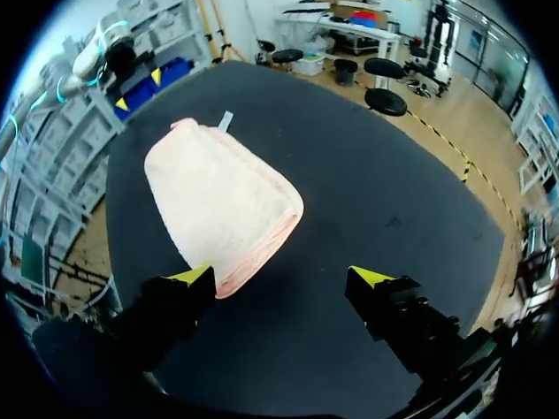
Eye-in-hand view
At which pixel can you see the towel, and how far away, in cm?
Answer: (x=220, y=204), 27.4cm
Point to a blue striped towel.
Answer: I'd need a view that shows the blue striped towel, and this one doesn't.
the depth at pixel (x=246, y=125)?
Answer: It's roughly 39.3cm from the lens.
